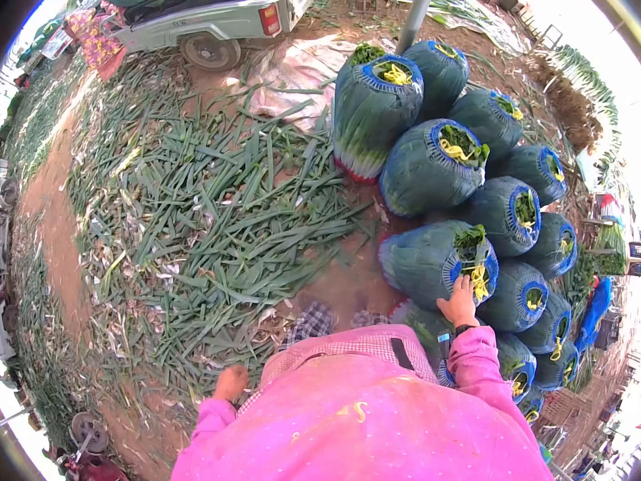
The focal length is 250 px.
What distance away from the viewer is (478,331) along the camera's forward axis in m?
0.374

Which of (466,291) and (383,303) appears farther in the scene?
(383,303)

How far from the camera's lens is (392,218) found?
1.238 meters

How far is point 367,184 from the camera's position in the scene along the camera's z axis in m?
1.245

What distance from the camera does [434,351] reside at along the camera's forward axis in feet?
1.979

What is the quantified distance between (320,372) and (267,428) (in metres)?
0.146

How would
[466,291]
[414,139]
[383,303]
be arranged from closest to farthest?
[466,291], [414,139], [383,303]

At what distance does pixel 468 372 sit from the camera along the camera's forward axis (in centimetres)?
32.4

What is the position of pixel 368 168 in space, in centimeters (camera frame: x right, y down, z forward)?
(22.1, -33.8, 111.3)

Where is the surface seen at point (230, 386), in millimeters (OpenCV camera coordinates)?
(-216, 342, 480)

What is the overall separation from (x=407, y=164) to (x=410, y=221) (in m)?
0.555

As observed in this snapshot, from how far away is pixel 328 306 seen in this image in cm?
117.5

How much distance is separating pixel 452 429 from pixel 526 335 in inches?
33.07

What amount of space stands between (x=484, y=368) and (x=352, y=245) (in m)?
0.986

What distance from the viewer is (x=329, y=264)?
1250 mm

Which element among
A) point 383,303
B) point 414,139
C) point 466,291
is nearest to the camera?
point 466,291

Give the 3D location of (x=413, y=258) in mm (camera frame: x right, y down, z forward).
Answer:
(262, 50, 661)

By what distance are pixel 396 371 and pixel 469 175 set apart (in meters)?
0.536

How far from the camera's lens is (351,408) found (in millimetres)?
202

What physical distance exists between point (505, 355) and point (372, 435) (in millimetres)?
726

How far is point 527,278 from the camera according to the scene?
22.64 inches

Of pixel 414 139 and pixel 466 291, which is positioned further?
pixel 414 139
